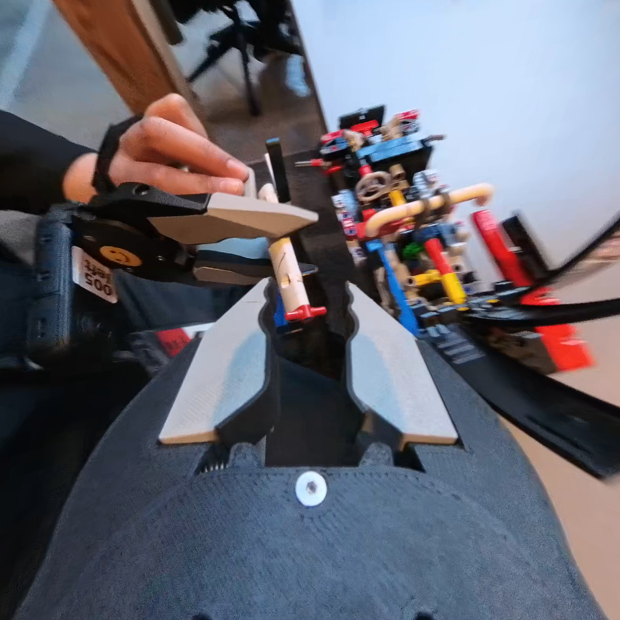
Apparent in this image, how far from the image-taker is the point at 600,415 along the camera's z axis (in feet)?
0.198

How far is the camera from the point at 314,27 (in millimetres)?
334

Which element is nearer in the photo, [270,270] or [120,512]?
[120,512]

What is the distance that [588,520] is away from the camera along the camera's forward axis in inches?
5.76

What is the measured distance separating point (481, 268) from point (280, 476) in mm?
215

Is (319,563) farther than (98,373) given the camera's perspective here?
No

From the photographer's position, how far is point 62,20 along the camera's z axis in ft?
6.275

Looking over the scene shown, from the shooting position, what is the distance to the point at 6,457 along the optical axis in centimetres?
17.1

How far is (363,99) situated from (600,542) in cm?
39.3

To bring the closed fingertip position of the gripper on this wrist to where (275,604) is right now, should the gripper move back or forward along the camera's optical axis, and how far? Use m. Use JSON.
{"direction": "back", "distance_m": 0.115}

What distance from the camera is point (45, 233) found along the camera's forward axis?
16.7 cm

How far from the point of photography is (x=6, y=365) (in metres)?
0.138

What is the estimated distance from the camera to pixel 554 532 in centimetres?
4.8

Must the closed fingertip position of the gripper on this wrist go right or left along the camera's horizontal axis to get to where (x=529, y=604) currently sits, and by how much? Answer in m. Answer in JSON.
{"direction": "right", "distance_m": 0.032}

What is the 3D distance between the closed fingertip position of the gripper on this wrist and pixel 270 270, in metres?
0.068

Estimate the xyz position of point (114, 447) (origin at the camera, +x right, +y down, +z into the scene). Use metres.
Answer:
(-0.045, 0.032, 0.060)

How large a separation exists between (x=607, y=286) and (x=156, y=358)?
0.337 metres

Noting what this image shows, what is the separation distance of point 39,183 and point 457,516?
0.316 m

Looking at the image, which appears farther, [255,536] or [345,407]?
[345,407]

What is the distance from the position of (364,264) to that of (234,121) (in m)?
1.516

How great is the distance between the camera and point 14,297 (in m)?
0.151

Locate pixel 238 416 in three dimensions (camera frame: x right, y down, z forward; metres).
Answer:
(-0.018, 0.027, 0.067)

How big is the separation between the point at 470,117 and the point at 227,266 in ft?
0.901

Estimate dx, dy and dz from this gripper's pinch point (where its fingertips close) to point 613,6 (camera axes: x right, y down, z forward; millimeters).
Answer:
(331, -317, 130)

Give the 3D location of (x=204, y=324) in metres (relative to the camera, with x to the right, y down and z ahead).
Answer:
(-0.115, 0.016, 0.283)

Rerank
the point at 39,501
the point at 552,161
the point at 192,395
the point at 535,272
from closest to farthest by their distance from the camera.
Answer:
1. the point at 192,395
2. the point at 535,272
3. the point at 39,501
4. the point at 552,161

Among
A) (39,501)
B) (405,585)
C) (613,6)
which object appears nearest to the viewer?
(405,585)
